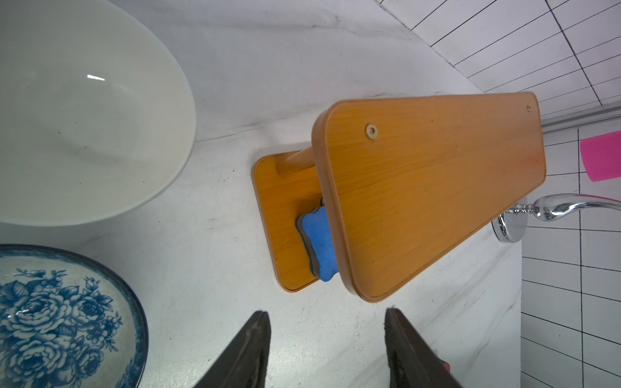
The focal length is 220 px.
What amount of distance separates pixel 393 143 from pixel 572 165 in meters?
0.750

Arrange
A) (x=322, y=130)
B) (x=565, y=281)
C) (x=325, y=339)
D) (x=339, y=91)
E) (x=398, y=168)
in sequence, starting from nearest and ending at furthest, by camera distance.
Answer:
(x=322, y=130), (x=398, y=168), (x=325, y=339), (x=339, y=91), (x=565, y=281)

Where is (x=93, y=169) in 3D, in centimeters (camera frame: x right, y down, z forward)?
(-16.6, -1.8, 15.8)

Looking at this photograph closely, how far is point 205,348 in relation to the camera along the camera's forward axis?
19.2cm

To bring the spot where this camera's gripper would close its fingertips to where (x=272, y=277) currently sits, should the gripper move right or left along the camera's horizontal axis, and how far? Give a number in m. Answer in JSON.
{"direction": "left", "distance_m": 0.051}

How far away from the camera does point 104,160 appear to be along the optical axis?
162 mm

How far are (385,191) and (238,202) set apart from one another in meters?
0.150

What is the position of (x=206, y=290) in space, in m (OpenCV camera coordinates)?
(-0.103, 0.080, 0.195)

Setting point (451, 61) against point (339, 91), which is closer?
point (339, 91)

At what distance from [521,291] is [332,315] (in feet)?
2.128

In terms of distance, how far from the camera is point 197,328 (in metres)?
0.190

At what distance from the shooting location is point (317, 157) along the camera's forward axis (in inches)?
3.95

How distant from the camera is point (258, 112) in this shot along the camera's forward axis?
0.742 feet

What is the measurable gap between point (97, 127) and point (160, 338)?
161mm

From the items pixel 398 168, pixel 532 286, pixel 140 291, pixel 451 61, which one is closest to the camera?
pixel 398 168

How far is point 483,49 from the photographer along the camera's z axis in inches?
16.20

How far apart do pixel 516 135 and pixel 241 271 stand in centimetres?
29.0

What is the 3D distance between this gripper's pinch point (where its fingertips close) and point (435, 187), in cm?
10.1

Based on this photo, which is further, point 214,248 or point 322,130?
point 214,248

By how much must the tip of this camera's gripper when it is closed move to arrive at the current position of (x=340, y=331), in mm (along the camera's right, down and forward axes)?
(23, 106, 170)

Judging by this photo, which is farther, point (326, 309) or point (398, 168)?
point (326, 309)

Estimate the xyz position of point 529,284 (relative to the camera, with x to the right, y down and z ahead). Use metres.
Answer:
(0.565, 0.226, 0.591)

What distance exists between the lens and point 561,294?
0.535 meters

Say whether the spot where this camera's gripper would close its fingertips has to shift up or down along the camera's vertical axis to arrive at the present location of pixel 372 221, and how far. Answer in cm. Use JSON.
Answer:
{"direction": "up", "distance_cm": 3.8}

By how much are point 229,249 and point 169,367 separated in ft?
0.317

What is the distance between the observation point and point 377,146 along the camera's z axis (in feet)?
0.376

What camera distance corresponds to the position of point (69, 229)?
0.153m
